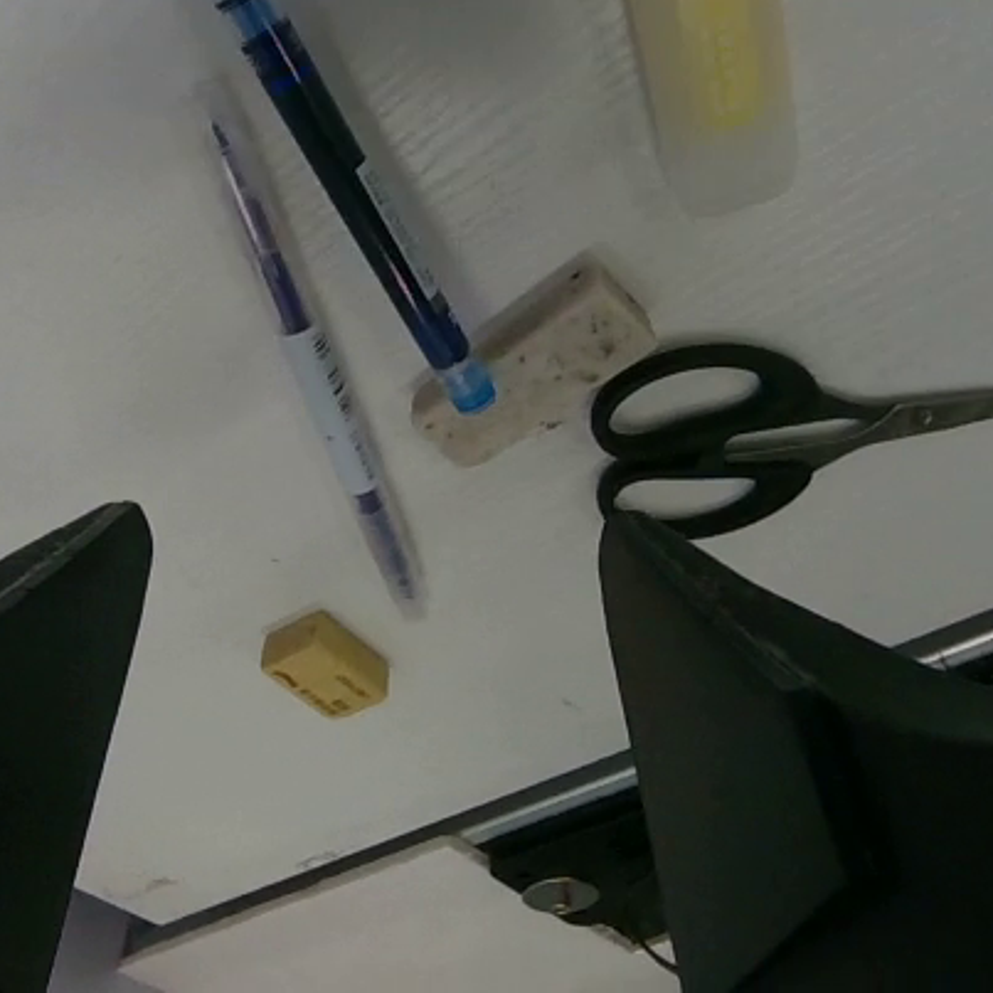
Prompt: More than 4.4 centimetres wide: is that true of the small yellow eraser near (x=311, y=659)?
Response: Nope

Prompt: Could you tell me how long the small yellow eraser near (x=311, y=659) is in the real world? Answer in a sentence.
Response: It comes to about 3.6 centimetres.

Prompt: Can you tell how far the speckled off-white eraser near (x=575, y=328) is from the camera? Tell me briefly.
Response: About 19.8 centimetres from the camera.

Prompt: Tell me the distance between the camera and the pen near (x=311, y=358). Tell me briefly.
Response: Depth: 20.8 centimetres.

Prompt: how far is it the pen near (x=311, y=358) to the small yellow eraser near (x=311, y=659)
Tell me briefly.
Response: Roughly 10.1 centimetres.

